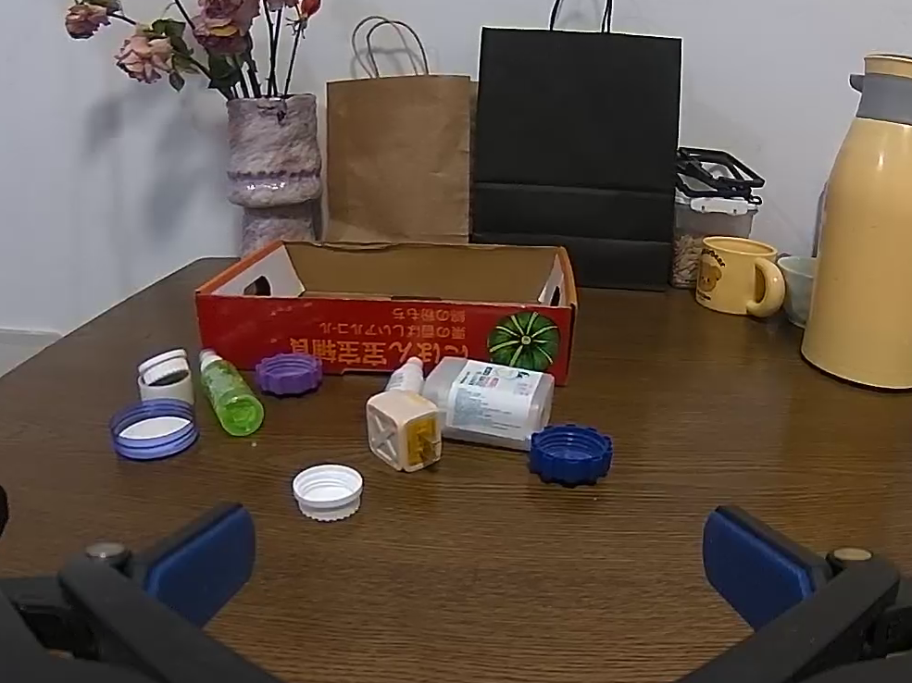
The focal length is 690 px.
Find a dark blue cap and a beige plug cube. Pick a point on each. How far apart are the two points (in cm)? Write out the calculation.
Dark blue cap: pixel (570, 453), depth ≈ 44.0 cm
Beige plug cube: pixel (404, 429), depth ≈ 42.6 cm
Difference in the image plane ≈ 10.7 cm
Depth difference = 44.0 - 42.6 = 1.4 cm
Distance = sqrt(difference in the image plane^2 + depth difference^2) = sqrt(10.7^2 + 1.4^2) = 10.8 cm
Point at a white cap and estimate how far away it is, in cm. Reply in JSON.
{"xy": [328, 491], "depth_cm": 38.9}
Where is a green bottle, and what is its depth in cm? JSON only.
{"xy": [231, 394], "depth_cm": 47.4}
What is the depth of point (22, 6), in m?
0.899
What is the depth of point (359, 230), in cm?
92.9
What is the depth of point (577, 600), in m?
0.328
